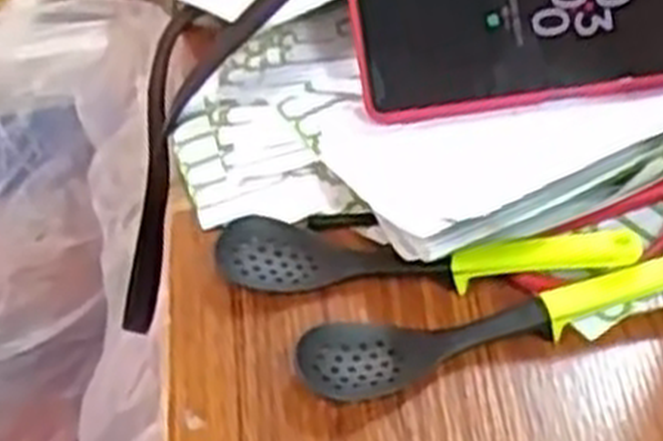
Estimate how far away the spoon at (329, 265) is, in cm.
48.9
